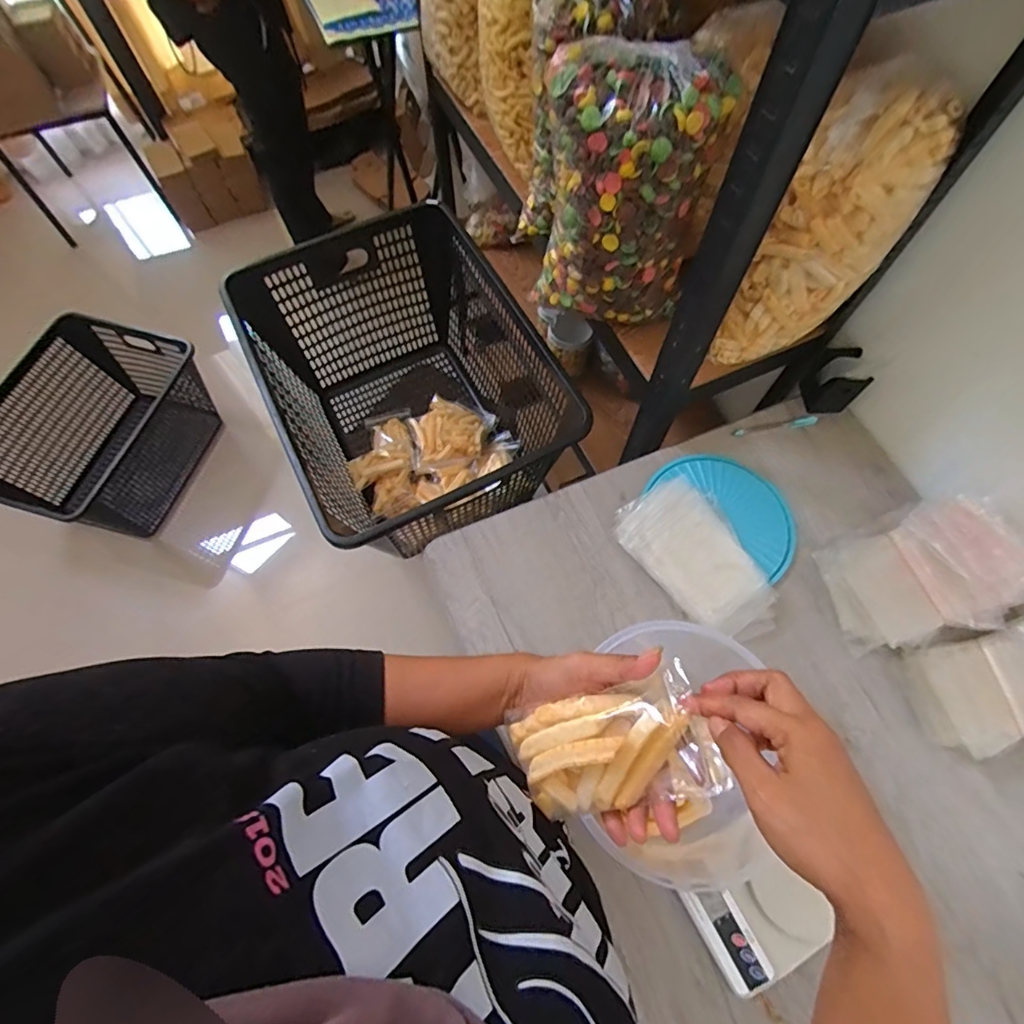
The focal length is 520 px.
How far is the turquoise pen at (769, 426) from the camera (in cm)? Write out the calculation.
Edges: (732, 435), (819, 418)
True size across the view ≈ 13.3 cm
Size in pixels = √((819 - 732)² + (435 - 418)²) = 89 px
Depth = focal length · true size / size in pixels = 520 · 13.3 / 89 = 77.7 cm
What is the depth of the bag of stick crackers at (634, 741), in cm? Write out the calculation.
Edges: (531, 794), (709, 733)
True size across the view ≈ 13.4 cm
Size in pixels = √((709 - 531)² + (794 - 733)²) = 188 px
Depth = focal length · true size / size in pixels = 520 · 13.4 / 188 = 37.1 cm
